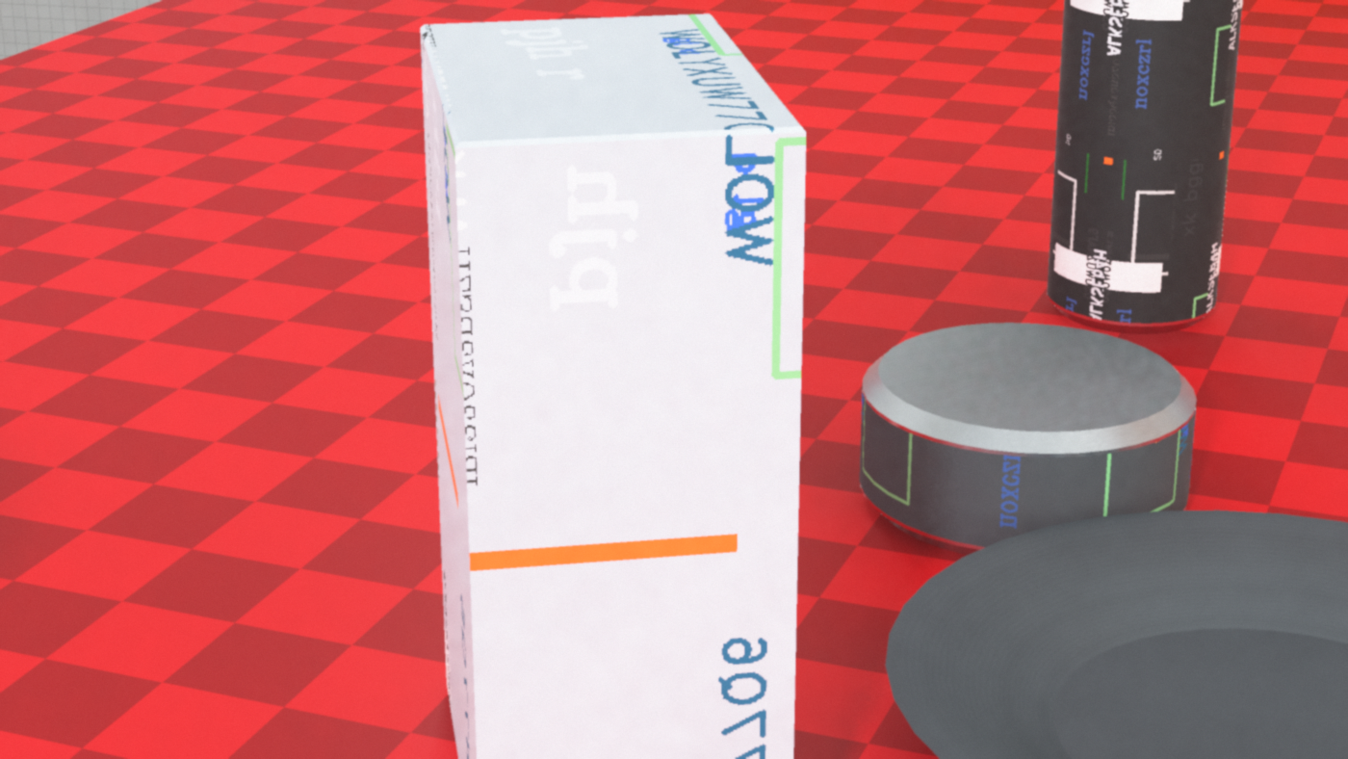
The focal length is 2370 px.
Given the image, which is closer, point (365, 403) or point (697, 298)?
point (697, 298)

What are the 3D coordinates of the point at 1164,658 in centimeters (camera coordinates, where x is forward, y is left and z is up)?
(53.1, -11.0, -6.2)

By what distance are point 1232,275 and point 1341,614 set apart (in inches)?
10.34

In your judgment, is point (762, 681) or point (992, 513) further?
point (992, 513)

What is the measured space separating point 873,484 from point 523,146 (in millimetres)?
234

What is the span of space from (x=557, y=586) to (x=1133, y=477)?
0.672ft

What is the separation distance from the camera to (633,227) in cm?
40.2

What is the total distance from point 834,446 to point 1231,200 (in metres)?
0.279

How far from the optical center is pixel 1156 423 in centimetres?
58.3

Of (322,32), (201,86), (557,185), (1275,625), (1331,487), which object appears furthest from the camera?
(322,32)

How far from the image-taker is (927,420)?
1.916 ft

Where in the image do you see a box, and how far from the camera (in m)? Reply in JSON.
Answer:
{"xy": [614, 387], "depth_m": 0.412}

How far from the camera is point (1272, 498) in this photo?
0.622 metres

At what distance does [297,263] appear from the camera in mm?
802

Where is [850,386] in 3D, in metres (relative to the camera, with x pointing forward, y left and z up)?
(0.696, -0.052, -0.002)

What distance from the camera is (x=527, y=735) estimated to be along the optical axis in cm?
43.4

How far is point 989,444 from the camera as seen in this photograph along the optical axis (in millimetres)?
574

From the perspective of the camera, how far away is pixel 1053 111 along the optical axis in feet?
3.233
